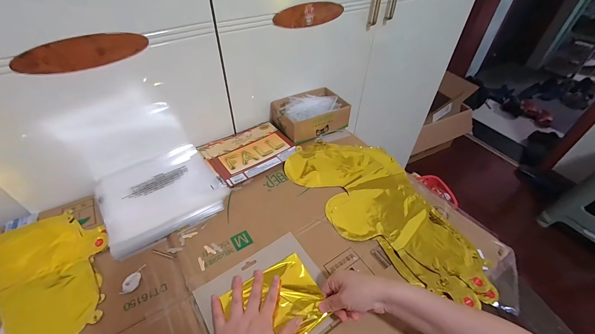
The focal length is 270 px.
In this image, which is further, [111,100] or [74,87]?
[111,100]

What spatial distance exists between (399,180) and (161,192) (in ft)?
1.713

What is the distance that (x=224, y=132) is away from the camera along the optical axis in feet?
2.328

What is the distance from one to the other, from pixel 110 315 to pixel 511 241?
2.022 m

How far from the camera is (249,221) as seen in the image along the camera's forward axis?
0.534 meters

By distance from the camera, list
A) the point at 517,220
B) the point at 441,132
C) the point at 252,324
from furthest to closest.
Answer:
the point at 441,132 → the point at 517,220 → the point at 252,324

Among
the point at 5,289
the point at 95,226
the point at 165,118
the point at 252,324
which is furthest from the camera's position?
the point at 165,118

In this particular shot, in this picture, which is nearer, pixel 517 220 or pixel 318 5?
pixel 318 5

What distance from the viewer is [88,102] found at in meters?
0.518

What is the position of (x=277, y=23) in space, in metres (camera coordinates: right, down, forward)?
(-0.046, -0.335, 0.620)

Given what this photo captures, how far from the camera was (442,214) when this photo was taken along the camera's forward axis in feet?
1.828

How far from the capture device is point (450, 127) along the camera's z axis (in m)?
1.873

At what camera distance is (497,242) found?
0.511 metres

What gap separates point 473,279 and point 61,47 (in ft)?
2.579

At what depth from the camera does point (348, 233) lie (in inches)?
20.18

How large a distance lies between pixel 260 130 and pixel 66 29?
18.18 inches

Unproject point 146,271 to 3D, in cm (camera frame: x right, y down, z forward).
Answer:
(-25.9, 17.9, 45.5)

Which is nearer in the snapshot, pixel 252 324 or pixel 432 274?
pixel 252 324

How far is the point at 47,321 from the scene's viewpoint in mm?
393

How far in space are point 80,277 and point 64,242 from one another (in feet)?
0.329

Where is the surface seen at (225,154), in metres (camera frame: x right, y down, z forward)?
(-0.182, -0.032, 0.667)

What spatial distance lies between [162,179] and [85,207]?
0.531 ft

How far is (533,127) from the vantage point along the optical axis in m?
2.176
